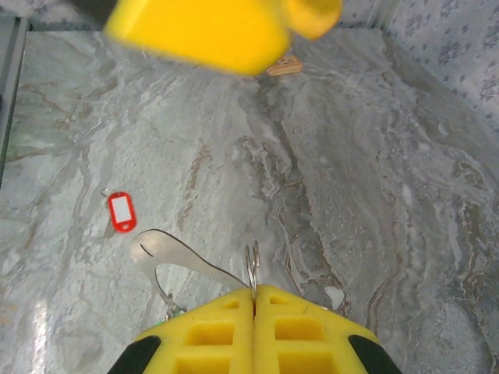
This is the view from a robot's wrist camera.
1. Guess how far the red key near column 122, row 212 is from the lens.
Around 309 millimeters.
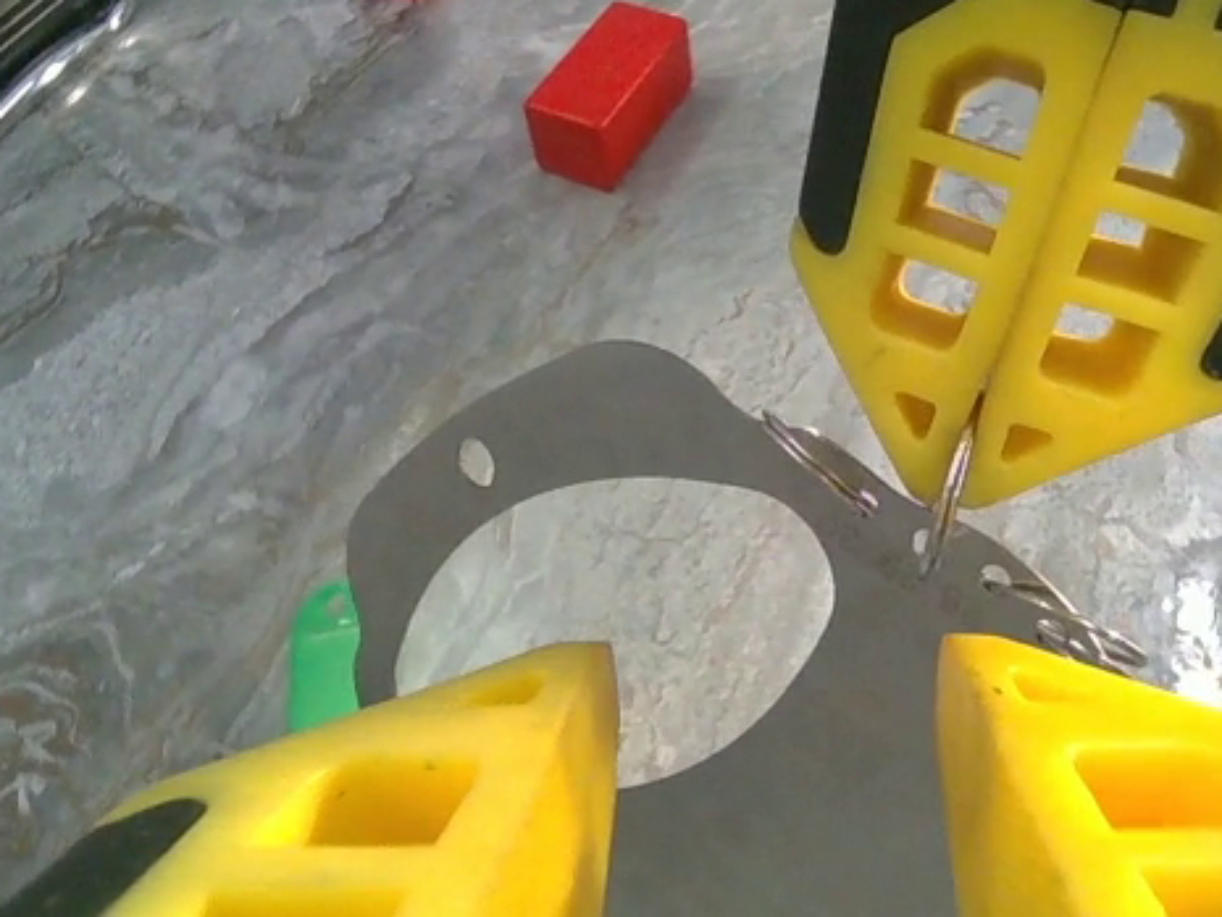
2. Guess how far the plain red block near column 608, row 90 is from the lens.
Around 332 millimeters.
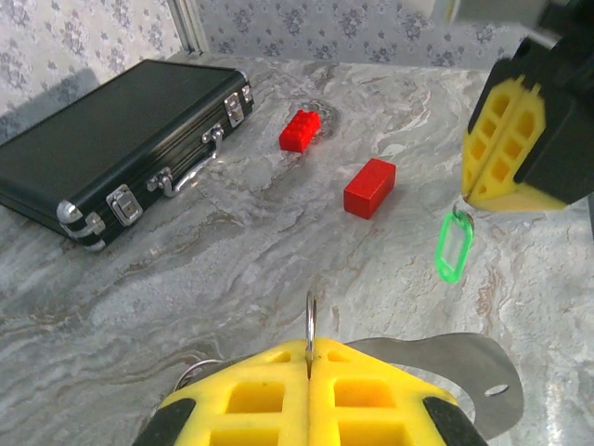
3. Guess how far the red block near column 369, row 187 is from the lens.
Around 364 millimeters.
